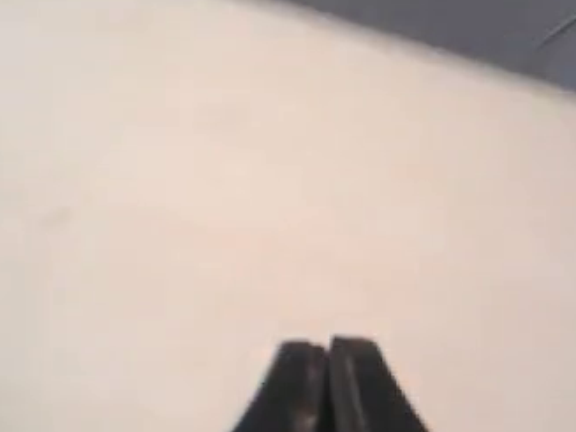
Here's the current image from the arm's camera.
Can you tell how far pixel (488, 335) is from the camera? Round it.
46 centimeters
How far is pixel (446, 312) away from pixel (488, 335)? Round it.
3 centimeters
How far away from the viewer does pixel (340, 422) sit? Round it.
10 centimeters
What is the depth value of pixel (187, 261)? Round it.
42 centimeters
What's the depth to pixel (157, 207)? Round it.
43 centimeters
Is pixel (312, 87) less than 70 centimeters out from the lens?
yes
